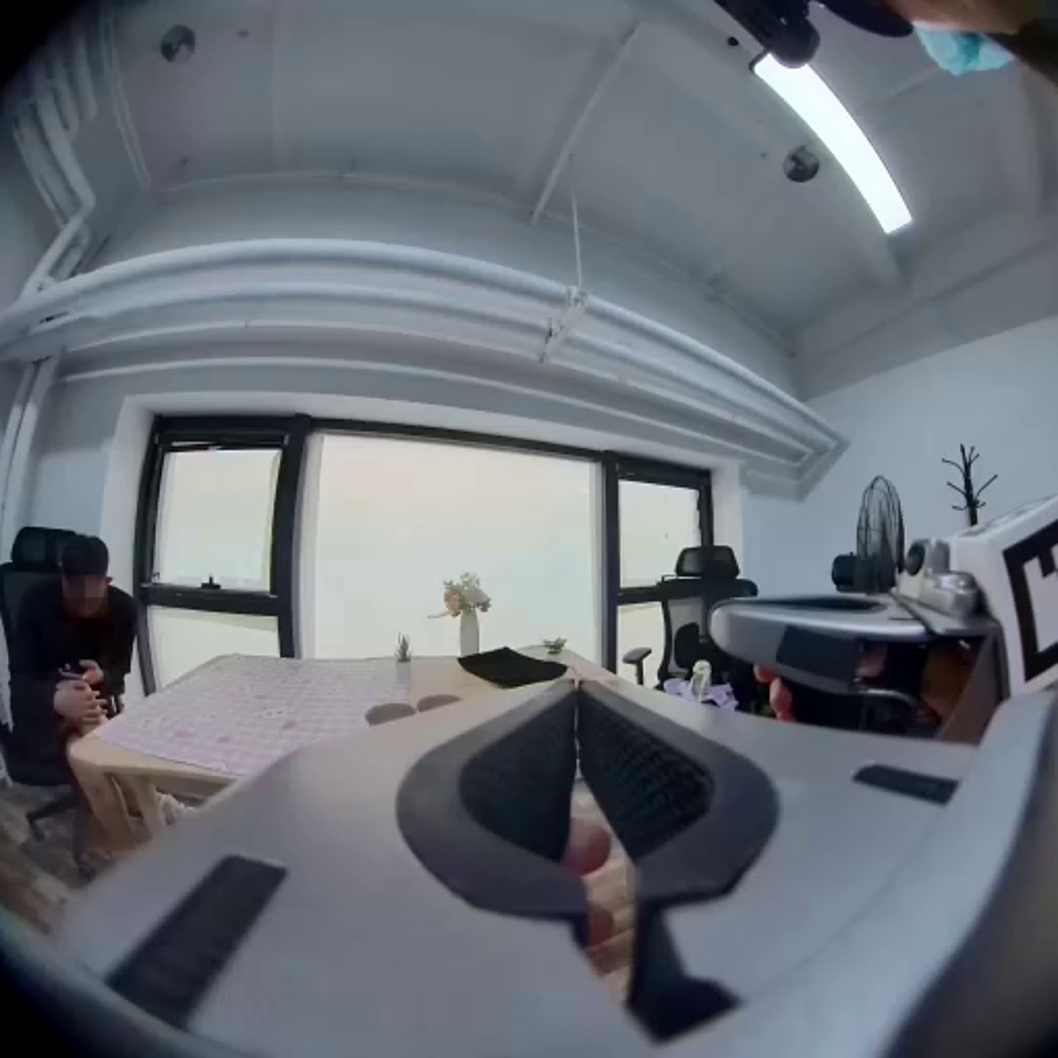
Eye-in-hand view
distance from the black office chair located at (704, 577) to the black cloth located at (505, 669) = 46 inches.
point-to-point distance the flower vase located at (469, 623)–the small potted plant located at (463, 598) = 4 inches.
